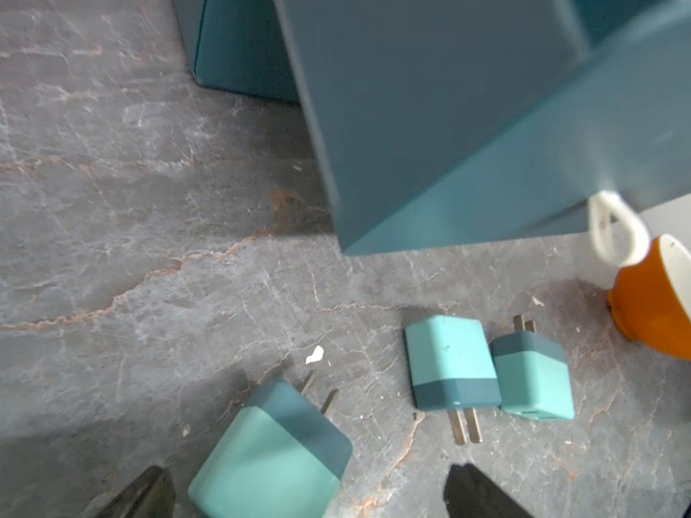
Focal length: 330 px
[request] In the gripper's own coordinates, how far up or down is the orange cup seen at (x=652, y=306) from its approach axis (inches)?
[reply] Move 2.0 in down.
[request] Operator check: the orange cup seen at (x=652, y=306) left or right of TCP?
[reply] Right for the orange cup seen at (x=652, y=306).
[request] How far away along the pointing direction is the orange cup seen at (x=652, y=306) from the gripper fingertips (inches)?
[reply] 7.5 in more.
